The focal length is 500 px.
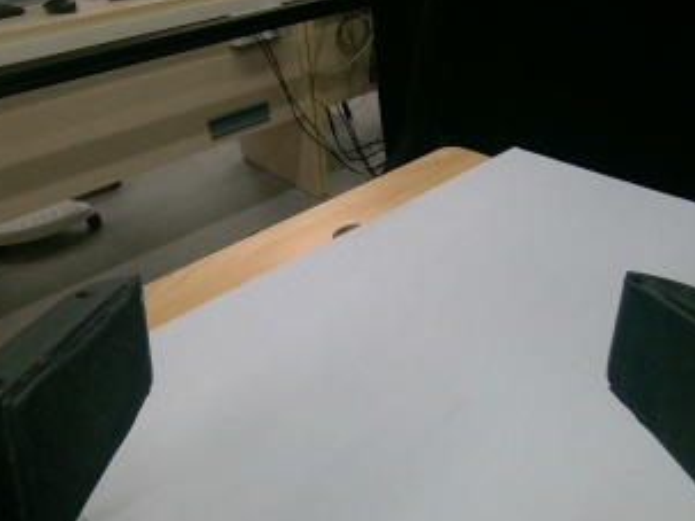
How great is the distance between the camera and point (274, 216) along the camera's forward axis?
1.787 m

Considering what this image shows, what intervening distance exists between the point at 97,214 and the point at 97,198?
23.1 centimetres

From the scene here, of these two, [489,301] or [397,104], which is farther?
[397,104]

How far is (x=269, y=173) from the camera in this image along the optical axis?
6.786 ft

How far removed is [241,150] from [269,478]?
2.043 metres

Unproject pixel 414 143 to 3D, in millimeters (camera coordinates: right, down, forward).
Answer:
(208, -371, 1591)

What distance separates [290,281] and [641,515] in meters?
0.297

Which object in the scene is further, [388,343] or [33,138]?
[33,138]

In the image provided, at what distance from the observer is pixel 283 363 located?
0.366 m

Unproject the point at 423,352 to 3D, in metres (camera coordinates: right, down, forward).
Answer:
(0.055, 0.067, 0.367)

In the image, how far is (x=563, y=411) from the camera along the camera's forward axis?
31.8cm

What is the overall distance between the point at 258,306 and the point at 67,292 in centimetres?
135.0

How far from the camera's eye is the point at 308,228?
55.8 cm

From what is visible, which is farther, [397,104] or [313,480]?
[397,104]

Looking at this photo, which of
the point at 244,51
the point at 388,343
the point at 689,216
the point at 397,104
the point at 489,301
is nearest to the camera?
the point at 388,343

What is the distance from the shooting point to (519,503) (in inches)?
10.73

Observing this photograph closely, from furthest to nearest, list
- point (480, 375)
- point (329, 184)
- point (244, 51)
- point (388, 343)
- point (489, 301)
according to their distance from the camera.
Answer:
1. point (329, 184)
2. point (244, 51)
3. point (489, 301)
4. point (388, 343)
5. point (480, 375)

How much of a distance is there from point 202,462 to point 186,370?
82 mm

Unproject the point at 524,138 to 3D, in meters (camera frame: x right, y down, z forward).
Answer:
(0.505, -0.350, 1.452)

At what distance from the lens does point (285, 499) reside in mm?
282

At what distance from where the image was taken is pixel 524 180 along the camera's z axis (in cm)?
56.3

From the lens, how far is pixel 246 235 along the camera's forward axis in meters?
1.706

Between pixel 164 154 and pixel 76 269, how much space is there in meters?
0.525
